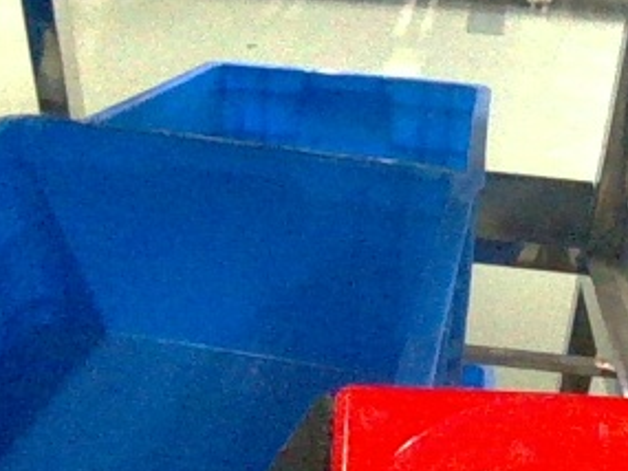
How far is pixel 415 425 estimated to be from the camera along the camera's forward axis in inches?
2.95

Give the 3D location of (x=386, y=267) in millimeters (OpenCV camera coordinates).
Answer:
(48, 22, 589)

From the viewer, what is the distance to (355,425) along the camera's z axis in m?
0.075

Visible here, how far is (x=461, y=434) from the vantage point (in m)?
0.072

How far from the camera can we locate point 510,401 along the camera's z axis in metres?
0.072

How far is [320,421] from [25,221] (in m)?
0.578

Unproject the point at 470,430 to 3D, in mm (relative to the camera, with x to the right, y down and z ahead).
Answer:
(13, 16, 72)

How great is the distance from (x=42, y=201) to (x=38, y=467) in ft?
0.608

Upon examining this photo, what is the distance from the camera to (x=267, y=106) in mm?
1016

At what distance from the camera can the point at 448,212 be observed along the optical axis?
0.499 metres

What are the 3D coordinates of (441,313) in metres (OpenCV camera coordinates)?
(0.058, 0.036, 0.401)

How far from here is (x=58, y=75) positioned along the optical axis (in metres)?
1.029

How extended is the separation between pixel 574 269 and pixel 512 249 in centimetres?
7.3

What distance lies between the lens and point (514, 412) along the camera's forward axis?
7.2 centimetres

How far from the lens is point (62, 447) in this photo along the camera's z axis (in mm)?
552

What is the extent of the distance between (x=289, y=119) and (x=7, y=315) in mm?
465
